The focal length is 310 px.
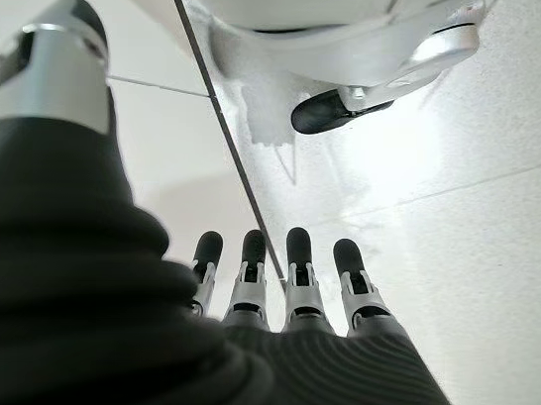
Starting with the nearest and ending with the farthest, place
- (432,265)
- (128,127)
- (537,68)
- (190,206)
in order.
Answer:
(128,127)
(190,206)
(537,68)
(432,265)

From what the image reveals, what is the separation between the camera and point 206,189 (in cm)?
39.7

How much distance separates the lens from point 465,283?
54.9 cm

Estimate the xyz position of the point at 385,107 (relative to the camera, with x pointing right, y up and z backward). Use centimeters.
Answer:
(18.1, 15.1, -48.8)

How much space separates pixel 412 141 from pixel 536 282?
297 millimetres

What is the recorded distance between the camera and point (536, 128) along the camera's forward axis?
46.7 cm

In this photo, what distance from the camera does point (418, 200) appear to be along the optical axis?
0.53 meters

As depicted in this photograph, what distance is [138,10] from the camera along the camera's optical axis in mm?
345

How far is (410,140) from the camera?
50.3 cm

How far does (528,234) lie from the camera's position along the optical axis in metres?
0.51

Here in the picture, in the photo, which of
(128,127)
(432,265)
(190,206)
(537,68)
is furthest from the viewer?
(432,265)

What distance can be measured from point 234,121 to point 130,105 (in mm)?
264

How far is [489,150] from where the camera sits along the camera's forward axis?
1.595 ft

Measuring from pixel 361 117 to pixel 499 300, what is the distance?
0.38 metres

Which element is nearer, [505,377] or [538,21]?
[538,21]

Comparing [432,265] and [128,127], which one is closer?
[128,127]

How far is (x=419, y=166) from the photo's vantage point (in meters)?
0.51

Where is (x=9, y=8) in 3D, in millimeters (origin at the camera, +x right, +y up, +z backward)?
(-176, 131, -203)

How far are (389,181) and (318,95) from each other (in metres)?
0.19

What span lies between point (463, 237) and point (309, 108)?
32.6 cm

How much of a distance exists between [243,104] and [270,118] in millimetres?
54

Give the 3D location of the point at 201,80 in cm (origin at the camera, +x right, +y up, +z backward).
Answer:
(-10.3, 18.3, -45.5)

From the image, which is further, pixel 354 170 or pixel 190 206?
pixel 354 170
